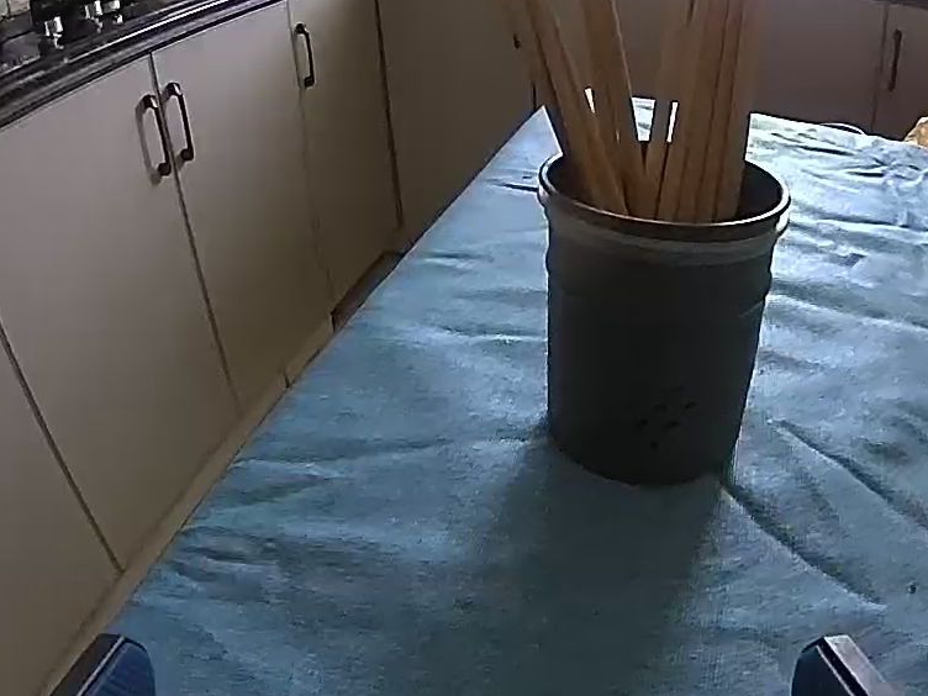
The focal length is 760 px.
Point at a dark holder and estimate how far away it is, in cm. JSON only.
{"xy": [657, 306], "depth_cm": 22.2}
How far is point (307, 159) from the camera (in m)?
1.42
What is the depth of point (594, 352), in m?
0.24
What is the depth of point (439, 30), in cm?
152.8
